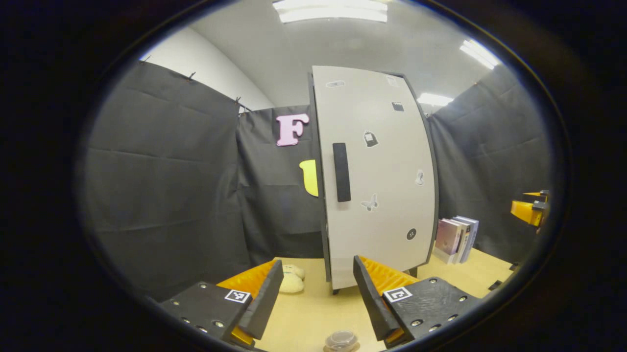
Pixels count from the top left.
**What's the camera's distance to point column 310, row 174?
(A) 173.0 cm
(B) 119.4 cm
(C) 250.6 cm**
B

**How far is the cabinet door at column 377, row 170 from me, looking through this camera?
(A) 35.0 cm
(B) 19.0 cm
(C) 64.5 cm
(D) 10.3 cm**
A

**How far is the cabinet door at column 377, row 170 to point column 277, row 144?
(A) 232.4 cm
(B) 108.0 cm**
B

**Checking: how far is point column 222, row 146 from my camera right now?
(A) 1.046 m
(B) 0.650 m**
A

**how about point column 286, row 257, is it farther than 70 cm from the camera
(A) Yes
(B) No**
A

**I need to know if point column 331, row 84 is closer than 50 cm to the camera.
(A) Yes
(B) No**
A

